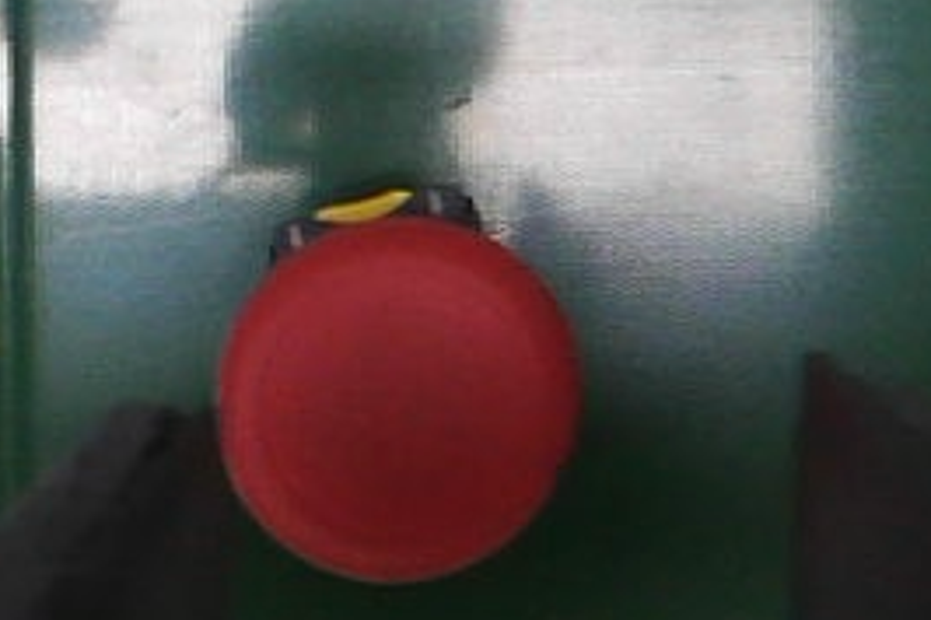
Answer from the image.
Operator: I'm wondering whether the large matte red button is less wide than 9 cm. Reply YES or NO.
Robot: YES.
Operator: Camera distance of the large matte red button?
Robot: 17.9 cm.
